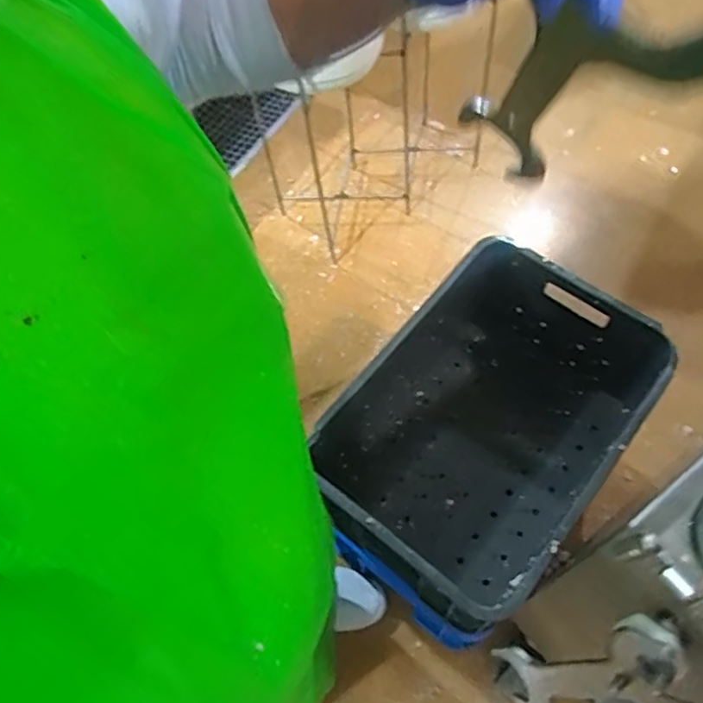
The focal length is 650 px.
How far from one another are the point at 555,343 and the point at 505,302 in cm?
11.8

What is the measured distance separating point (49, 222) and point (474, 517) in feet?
3.27

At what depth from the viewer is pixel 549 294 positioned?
1070 mm

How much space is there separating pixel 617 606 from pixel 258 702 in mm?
893

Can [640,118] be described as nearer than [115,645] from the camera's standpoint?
No

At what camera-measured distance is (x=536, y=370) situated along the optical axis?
1232 mm

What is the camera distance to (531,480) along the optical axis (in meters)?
1.11

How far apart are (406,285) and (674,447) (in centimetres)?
69.9

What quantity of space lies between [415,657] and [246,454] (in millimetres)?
1081

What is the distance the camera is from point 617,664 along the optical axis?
47.6 centimetres

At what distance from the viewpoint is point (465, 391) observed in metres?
1.24

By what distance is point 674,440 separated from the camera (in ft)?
4.46

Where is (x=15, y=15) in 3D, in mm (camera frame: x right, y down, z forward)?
(-91, -91, 177)

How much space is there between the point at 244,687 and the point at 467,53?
1.53 m

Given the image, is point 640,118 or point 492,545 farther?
point 640,118

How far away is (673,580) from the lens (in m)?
0.39

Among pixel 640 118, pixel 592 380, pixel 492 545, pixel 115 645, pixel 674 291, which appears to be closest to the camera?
pixel 115 645

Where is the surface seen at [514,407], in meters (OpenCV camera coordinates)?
(0.303, 0.104, 1.201)

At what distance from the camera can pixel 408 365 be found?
111.0 centimetres

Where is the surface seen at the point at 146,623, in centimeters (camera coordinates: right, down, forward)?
(-7.6, 10.0, 24.2)

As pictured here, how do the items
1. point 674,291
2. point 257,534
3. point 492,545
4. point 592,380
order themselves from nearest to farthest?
1. point 257,534
2. point 492,545
3. point 592,380
4. point 674,291

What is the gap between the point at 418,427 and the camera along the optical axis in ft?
3.90

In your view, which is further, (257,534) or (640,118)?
(640,118)
